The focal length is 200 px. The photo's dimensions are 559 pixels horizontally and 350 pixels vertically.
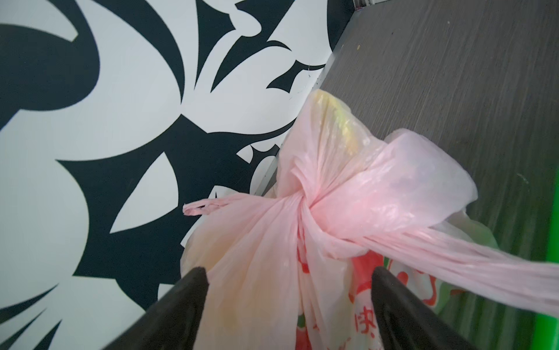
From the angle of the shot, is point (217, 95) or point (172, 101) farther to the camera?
point (217, 95)

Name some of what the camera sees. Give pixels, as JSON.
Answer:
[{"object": "knot", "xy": [303, 209]}]

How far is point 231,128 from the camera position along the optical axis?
0.34 meters

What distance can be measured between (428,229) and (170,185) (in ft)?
1.04

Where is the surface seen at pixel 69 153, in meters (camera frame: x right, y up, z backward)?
(-0.240, 0.014, -0.215)

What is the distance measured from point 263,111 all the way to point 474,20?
14.31 inches

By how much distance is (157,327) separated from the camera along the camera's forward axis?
0.196ft

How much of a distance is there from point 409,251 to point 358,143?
5.7 cm

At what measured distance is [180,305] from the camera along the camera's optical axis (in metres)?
0.07

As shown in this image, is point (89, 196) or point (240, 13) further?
point (240, 13)

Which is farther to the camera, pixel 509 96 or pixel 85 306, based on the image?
pixel 85 306

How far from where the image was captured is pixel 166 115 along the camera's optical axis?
27.2cm

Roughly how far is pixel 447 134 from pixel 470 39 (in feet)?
0.53

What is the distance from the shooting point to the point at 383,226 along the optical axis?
10.1 centimetres

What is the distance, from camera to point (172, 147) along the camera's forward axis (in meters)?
0.29

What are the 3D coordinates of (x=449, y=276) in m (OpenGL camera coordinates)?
(0.074, -0.047, -0.089)

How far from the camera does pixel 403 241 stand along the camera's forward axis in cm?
10.0

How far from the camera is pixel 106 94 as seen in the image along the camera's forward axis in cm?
22.5
